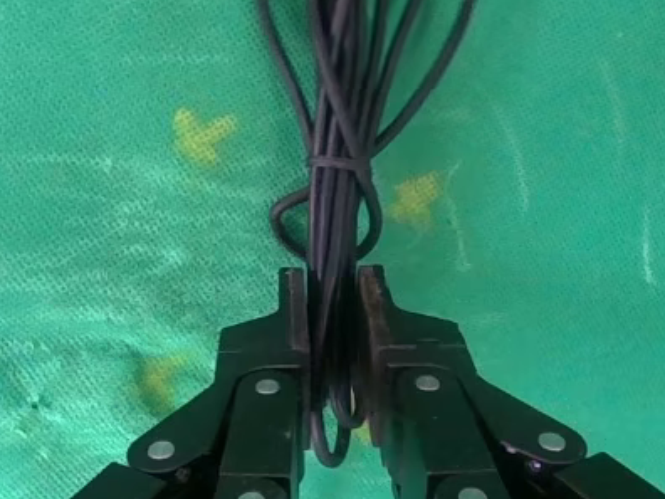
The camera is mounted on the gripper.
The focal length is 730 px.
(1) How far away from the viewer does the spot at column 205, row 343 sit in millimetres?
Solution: 179 mm
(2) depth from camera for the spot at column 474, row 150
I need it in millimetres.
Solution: 189 mm
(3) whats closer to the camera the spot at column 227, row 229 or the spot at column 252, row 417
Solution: The spot at column 252, row 417
